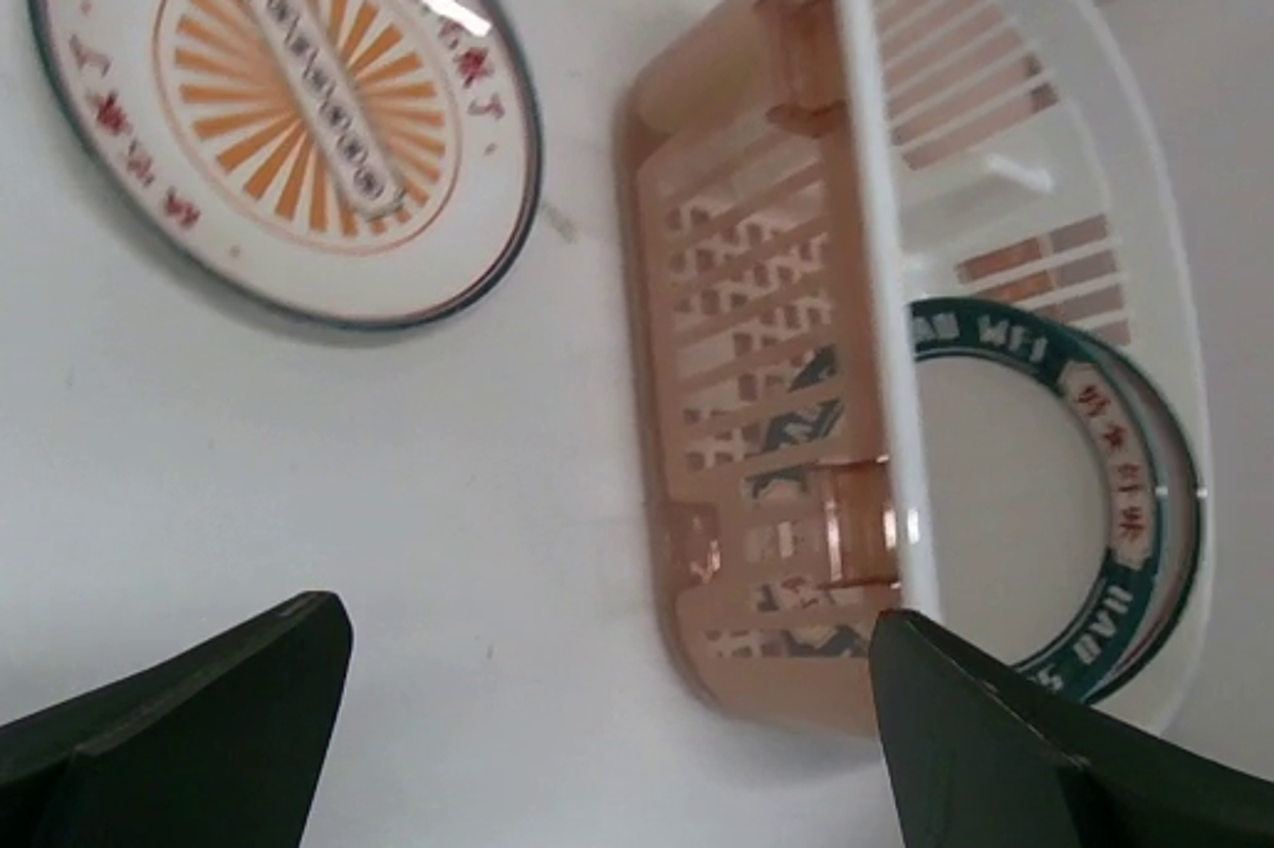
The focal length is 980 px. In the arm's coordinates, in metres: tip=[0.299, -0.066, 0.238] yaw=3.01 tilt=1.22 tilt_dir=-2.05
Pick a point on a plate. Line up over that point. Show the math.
Plate: at (300, 87)
Going straight down, the gripper lands at: (141, 658)
Gap right in the picture ~ 0.032 m
Gap up in the picture ~ 0.221 m
Picture right, in the arm's axes = (cos(yaw), sin(yaw)) = (cos(3.01), sin(3.01)) = (-0.991, 0.131)
Picture up, in the arm's axes = (-sin(yaw), cos(yaw)) = (-0.131, -0.991)
Move = gap right * picture right + gap up * picture up = 0.032 * (-0.991, 0.131) + 0.221 * (-0.131, -0.991) = (-0.061, -0.215) m
Goal = tip + move = (0.299, -0.066) + (-0.061, -0.215) = (0.238, -0.281) m
Length of the move = sqrt((-0.061)**2 + (-0.215)**2) = 0.223 m
Lined up to begin with (within 0.02 m)? 0.223 >= 0.02, so no
